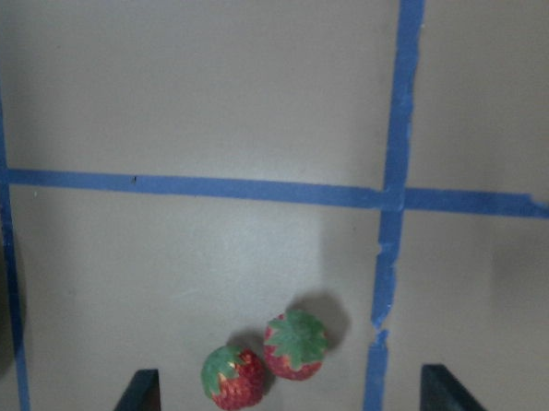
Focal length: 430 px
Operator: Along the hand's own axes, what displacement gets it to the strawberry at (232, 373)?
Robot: 2.4 centimeters left / 2.2 centimeters down / 4.8 centimeters forward.
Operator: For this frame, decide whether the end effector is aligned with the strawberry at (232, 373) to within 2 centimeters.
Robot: No.
